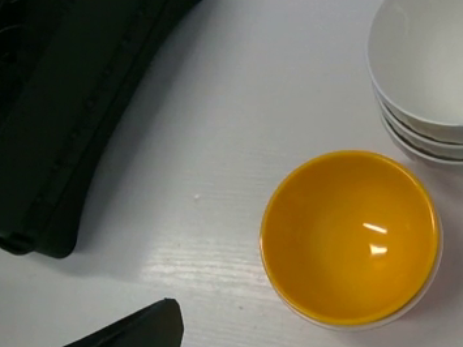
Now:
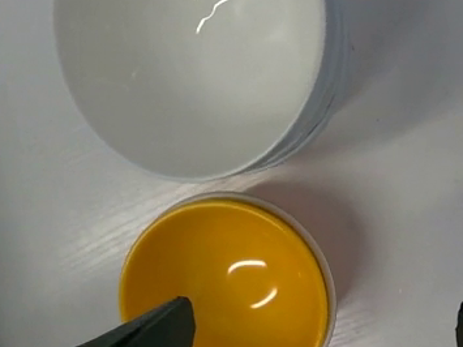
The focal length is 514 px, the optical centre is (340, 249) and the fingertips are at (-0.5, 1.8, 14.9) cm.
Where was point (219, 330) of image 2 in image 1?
[321, 256]
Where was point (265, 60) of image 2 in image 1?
out of view
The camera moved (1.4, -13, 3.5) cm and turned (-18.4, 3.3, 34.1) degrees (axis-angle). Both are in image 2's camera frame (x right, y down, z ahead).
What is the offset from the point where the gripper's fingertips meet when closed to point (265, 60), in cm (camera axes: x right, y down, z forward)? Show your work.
Same point in image 1: out of view, so can't triangulate
Depth ≈ 23.3 cm
Right of the camera = (x - centre x) * depth / focal length = (265 - 340) * 23.3 / 514 = -3.4 cm
Down from the camera = (y - centre y) * depth / focal length = (60 - 249) * 23.3 / 514 = -8.6 cm
From the fingertips = (right, down, depth) - fingertips = (-3.4, -8.6, 23.3) - (-0.5, 1.8, 14.9) = (-2.9, -10.4, 8.4) cm
Between the fingers? no
